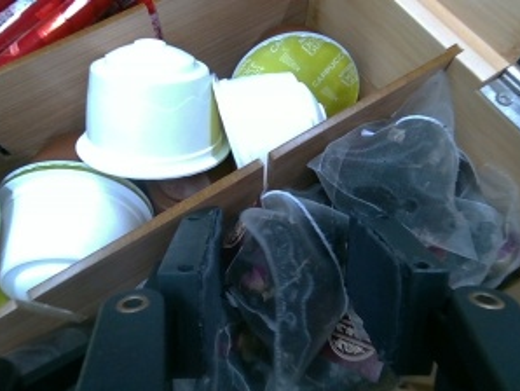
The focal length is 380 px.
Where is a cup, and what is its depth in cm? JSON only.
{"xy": [154, 138], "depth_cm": 11.4}
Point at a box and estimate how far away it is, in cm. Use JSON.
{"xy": [409, 39], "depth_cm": 12.5}
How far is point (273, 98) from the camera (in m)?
0.12
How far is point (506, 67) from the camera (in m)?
0.11
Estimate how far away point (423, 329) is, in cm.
6.7
